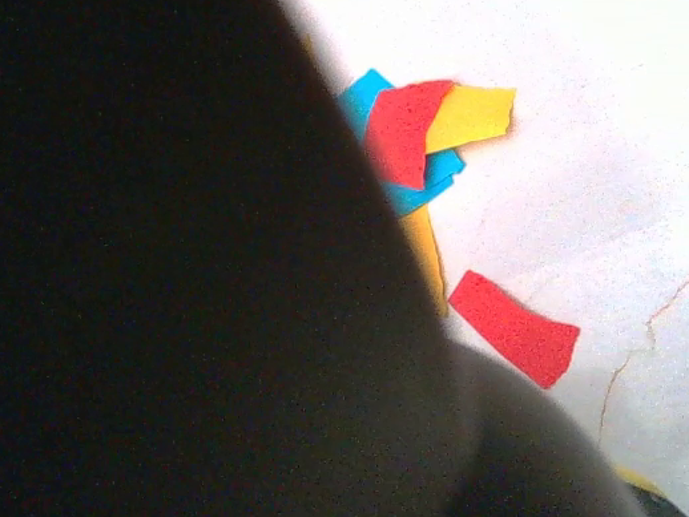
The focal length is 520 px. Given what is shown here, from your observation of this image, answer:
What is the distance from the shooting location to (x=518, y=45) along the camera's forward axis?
26.9 centimetres

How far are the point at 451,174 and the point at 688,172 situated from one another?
114 mm

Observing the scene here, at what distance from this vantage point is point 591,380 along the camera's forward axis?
0.225 meters

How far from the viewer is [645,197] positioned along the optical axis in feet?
0.715

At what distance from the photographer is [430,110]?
29.9 centimetres

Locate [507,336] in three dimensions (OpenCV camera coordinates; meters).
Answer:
(0.079, 0.038, 0.254)

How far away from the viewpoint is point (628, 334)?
217mm

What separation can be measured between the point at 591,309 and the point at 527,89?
0.115 meters

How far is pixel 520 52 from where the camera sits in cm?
26.8

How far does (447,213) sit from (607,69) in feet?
0.341

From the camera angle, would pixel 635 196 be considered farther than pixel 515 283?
No

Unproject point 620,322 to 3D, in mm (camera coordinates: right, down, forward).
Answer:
(116, 27, 219)

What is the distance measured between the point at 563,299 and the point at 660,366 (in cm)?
4.7

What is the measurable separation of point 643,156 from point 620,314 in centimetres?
6.8

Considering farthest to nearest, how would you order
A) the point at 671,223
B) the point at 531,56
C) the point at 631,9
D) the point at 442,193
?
the point at 442,193 > the point at 531,56 > the point at 631,9 > the point at 671,223

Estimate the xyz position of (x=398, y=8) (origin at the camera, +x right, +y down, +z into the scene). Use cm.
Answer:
(3.6, -16.5, 33.6)

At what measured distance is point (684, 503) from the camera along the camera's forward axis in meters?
0.197

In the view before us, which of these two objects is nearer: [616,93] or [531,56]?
[616,93]

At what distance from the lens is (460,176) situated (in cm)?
28.5

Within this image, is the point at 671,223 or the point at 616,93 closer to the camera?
the point at 671,223

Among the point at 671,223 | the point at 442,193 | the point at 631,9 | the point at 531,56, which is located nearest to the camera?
the point at 671,223

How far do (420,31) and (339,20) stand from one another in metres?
0.084

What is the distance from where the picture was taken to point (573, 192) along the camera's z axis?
240 mm
